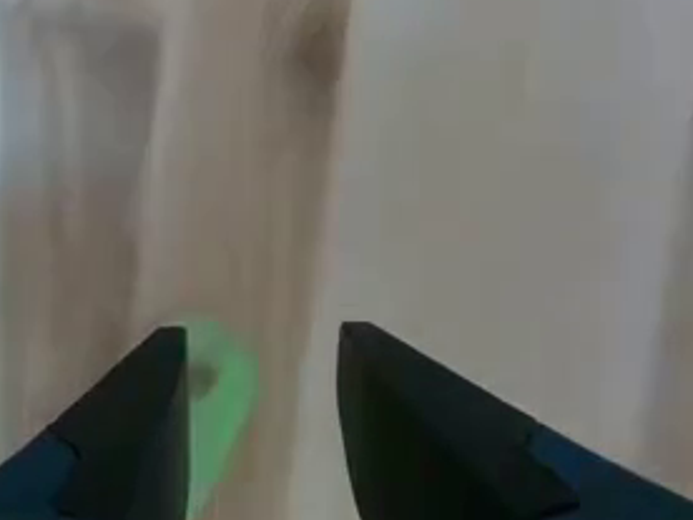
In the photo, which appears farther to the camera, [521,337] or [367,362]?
[521,337]

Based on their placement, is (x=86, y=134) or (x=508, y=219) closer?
(x=86, y=134)

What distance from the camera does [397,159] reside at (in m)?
0.20

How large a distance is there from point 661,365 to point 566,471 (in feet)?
0.54

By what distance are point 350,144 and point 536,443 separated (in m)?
0.13

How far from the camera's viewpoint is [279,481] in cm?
20.6

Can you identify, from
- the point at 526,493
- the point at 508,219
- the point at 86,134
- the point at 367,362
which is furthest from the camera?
the point at 508,219

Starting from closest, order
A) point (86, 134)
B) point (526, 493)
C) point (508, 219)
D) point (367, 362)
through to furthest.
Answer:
point (526, 493)
point (367, 362)
point (86, 134)
point (508, 219)

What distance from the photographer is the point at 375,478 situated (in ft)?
0.30

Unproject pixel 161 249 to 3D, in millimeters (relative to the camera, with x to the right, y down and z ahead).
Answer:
(-45, -2, 192)

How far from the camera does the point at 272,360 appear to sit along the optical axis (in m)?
0.20

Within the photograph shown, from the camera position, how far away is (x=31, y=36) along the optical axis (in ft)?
0.59

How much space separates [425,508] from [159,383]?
2.9 cm

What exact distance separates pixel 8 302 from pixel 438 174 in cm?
10.9

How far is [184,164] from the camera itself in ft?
0.63

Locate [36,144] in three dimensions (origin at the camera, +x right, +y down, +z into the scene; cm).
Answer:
(-7.3, -2.7, 18.3)

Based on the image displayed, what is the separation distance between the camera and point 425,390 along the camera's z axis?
0.09 metres

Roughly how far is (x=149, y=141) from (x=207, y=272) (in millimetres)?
34

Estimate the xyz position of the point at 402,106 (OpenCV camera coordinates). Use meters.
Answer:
(0.013, -0.037, 0.201)

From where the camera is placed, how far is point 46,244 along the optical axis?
0.19m

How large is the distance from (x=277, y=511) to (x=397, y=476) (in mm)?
130

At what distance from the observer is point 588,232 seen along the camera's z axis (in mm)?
215

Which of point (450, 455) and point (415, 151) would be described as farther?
point (415, 151)
